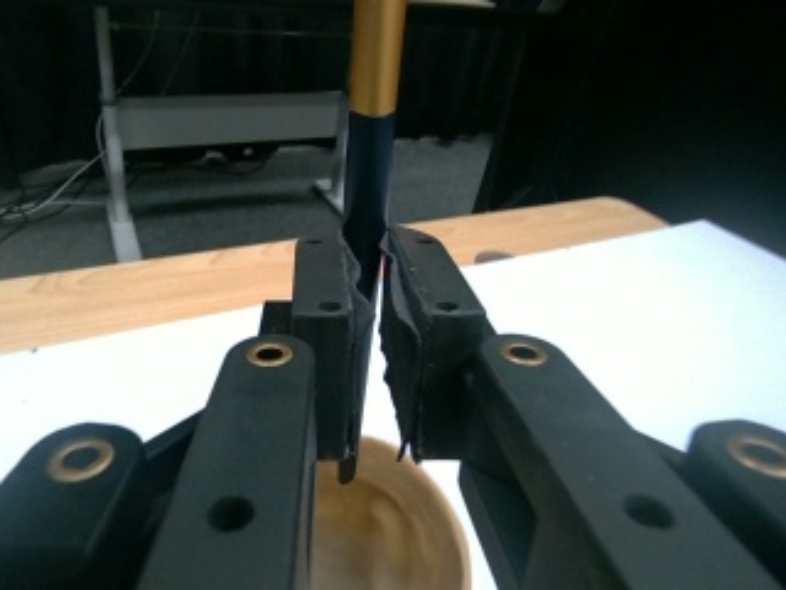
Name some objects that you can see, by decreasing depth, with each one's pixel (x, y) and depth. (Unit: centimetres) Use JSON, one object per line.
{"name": "gray metal desk frame", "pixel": [163, 121], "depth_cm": 157.3}
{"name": "wooden bowl", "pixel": [391, 527], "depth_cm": 16.2}

